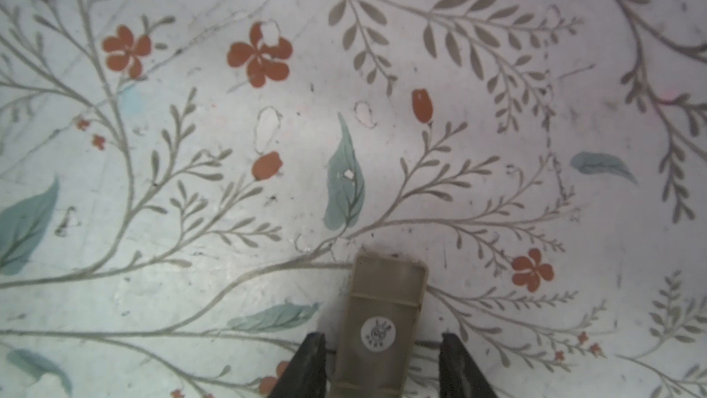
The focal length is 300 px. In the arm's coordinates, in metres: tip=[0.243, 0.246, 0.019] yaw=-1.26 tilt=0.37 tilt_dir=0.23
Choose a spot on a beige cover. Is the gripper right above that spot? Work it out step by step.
Beige cover: pixel (388, 285)
Spot straight below the gripper: (378, 344)
Offset right in the picture ≈ 0.003 m
Offset up in the picture ≈ 0.019 m
Picture right, in the arm's axes = (cos(yaw), sin(yaw)) = (cos(-1.26), sin(-1.26)) = (0.306, -0.952)
Picture up, in the arm's axes = (-sin(yaw), cos(yaw)) = (0.952, 0.306)
Move = offset right * picture right + offset up * picture up = 0.003 * (0.306, -0.952) + 0.019 * (0.952, 0.306) = (0.019, 0.003) m
New position = tip + move = (0.243, 0.246) + (0.019, 0.003) = (0.262, 0.249) m
Length of the move = sqrt(0.019^2 + 0.003^2) = 0.019 m
Lined up (within 0.02 m)? 0.019 < 0.02, so yes
